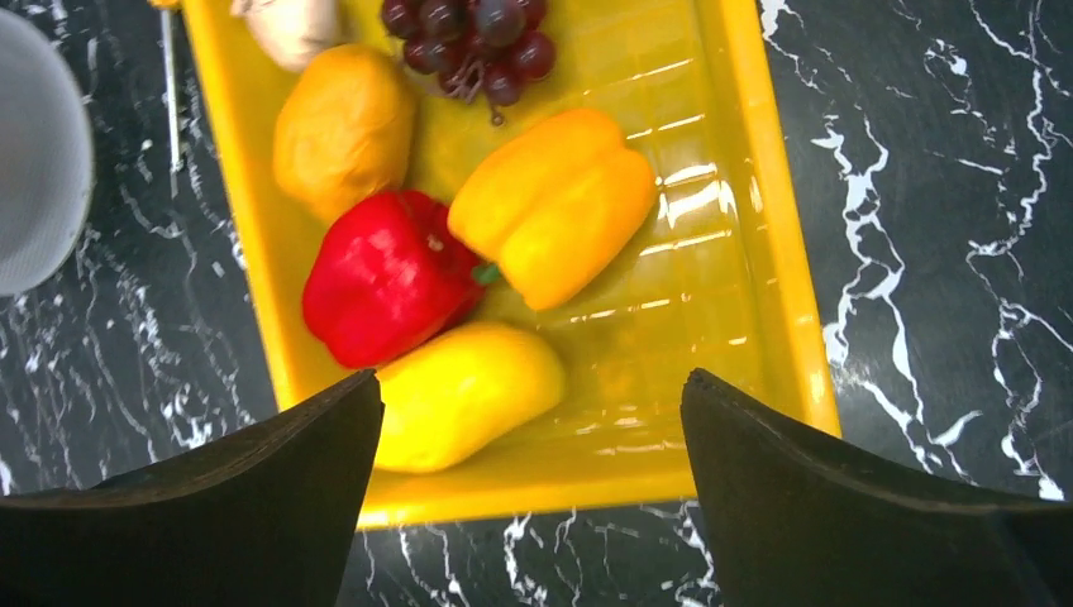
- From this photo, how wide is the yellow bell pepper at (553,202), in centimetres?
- 7.5 centimetres
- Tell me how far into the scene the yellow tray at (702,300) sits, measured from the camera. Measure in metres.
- 0.270 metres
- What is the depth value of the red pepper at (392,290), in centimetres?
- 24.5 centimetres
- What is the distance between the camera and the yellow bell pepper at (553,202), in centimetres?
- 21.7 centimetres
